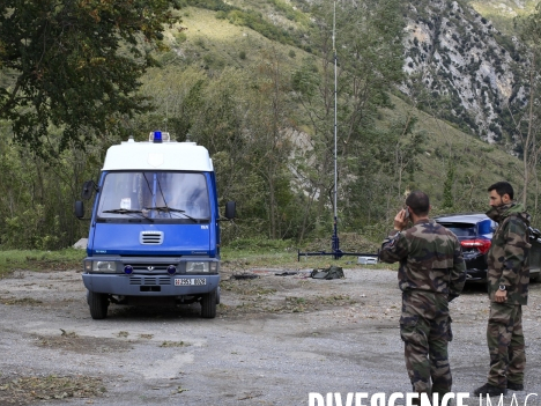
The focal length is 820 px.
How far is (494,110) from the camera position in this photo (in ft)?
243

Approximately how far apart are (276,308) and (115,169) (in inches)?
150

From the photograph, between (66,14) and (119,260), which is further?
(66,14)

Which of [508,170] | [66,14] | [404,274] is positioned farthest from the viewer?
[508,170]

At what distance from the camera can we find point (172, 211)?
12.8 meters

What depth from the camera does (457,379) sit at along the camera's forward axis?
8.37 metres

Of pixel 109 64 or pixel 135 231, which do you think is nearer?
pixel 135 231

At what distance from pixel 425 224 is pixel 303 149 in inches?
1678

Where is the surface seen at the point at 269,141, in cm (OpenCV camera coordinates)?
(-3, -355, 4744)

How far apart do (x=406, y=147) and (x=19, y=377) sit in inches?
1809

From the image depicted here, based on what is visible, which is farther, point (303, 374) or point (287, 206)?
point (287, 206)

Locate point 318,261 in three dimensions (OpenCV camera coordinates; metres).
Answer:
(1.54, 1.89, 26.27)

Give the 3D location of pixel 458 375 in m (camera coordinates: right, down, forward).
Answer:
(1.98, 1.81, 8.65)

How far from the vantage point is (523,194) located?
48303 millimetres

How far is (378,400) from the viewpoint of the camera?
7.26 meters

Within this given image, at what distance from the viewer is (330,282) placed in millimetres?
19405

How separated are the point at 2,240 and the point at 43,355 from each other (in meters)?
42.2

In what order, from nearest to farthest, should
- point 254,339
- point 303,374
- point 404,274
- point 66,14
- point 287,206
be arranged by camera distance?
1. point 404,274
2. point 303,374
3. point 254,339
4. point 66,14
5. point 287,206

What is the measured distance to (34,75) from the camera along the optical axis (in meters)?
22.6

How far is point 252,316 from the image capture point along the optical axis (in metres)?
13.6

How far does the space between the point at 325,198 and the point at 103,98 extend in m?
25.4

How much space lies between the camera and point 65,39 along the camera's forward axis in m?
21.3

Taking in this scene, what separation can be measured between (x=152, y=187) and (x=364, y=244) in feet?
60.9
